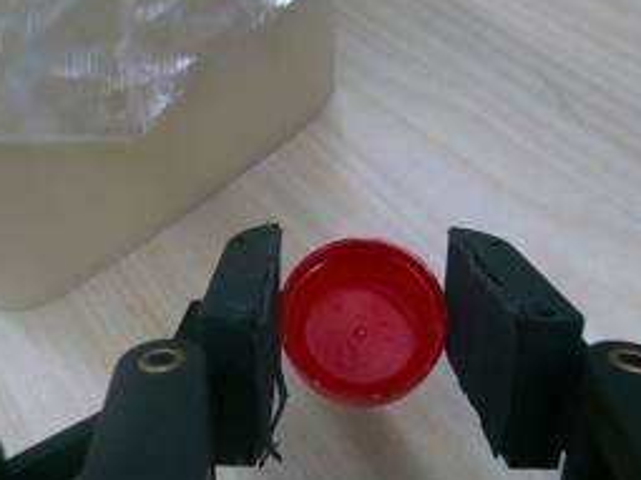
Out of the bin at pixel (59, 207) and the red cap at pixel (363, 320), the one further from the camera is the bin.
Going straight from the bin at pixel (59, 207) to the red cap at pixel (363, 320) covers 8 centimeters.
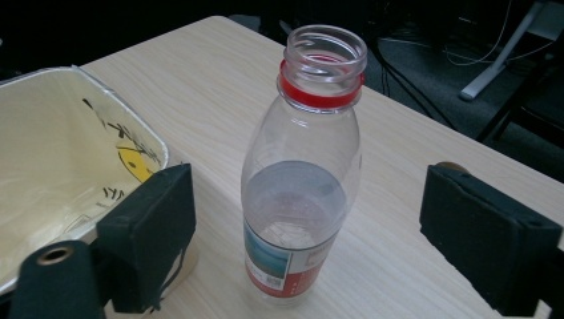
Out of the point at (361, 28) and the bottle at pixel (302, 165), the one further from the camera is the point at (361, 28).
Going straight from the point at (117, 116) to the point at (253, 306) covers 19 centimeters.
